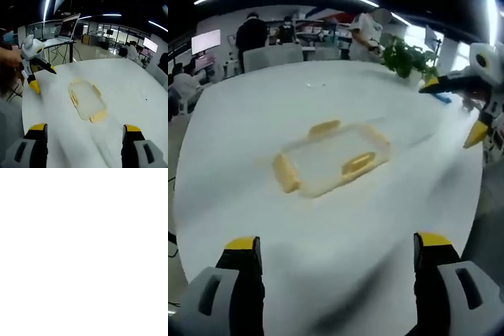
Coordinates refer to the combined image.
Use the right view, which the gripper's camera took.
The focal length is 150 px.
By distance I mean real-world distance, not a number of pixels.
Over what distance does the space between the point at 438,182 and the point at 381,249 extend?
0.176m

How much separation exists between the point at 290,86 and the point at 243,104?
18.9 centimetres

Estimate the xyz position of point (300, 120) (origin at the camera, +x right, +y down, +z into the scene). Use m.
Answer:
(-0.079, -0.107, 0.314)

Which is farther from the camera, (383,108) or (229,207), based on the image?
(383,108)

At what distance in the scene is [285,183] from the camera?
202 millimetres

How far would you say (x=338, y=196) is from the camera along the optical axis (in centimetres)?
20.0

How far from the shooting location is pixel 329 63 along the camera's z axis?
862mm

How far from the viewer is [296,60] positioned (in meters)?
0.825

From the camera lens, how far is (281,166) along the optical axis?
21.9 cm

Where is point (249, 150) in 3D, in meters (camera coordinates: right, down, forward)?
(-0.159, -0.031, 0.239)

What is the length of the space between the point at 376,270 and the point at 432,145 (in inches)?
12.38

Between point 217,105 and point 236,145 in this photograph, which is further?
point 217,105

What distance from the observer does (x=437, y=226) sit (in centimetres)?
17.6

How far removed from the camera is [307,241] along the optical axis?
15.5cm

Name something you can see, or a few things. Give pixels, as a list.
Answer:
- clear container [332,158]

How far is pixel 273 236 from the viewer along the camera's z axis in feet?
0.503

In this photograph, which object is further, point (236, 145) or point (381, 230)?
point (236, 145)

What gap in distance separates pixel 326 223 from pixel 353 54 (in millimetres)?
1669
